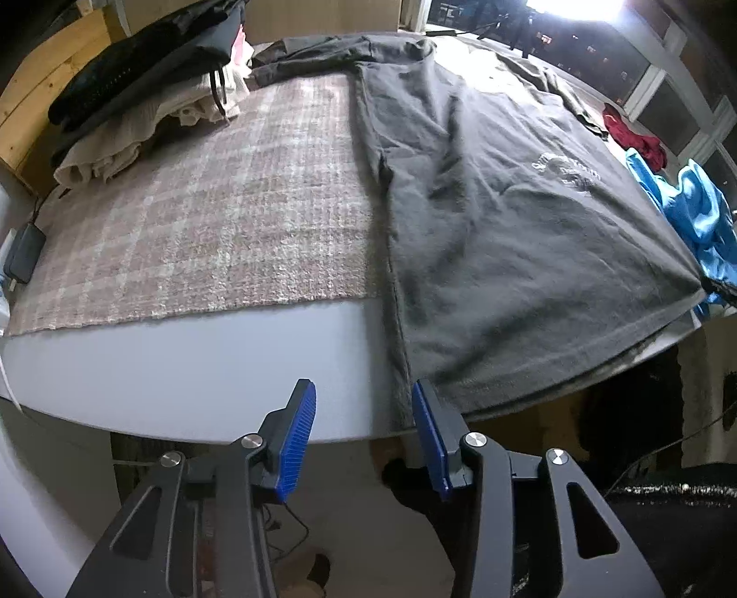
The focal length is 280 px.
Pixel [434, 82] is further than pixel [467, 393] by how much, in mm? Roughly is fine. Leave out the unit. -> 107
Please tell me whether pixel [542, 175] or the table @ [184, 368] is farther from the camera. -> pixel [542, 175]
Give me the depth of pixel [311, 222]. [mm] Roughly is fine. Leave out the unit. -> 152
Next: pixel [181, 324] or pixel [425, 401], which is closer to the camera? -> pixel [425, 401]
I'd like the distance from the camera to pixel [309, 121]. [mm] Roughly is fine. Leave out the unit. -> 188
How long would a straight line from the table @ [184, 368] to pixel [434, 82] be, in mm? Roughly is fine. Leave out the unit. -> 338
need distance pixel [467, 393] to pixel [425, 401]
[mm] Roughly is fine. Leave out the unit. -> 37
